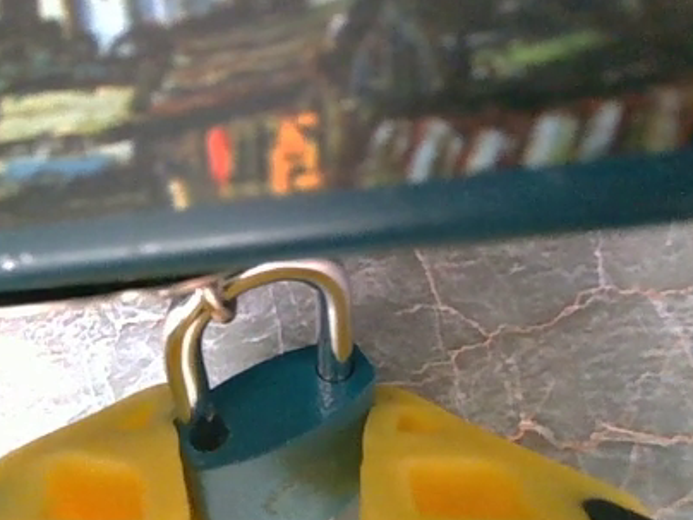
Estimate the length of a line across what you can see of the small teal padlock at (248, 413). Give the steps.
Real span ≈ 2.4 cm
Edge pixels: (177, 428), (372, 389)
Span in the image = sqrt((372 - 177)^2 + (428 - 389)^2) = 199 px
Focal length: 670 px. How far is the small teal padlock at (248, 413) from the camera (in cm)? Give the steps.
Depth = focal length * real span / span in the image = 670 * 2.4 / 199 = 8.1 cm
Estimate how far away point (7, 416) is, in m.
0.12
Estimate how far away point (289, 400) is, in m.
0.08
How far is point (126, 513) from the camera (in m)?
0.07
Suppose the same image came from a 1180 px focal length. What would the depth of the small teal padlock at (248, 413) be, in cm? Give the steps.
Depth = focal length * real span / span in the image = 1180 * 2.4 / 199 = 14.2 cm
